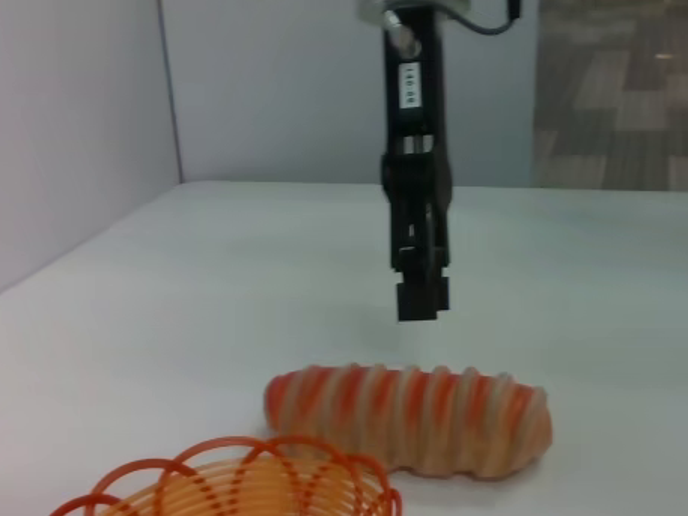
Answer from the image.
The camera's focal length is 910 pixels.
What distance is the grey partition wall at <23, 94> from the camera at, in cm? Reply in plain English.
70.4 cm, roughly.
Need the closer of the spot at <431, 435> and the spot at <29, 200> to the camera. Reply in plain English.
The spot at <431, 435> sits closer.
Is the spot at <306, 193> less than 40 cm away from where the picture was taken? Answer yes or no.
no
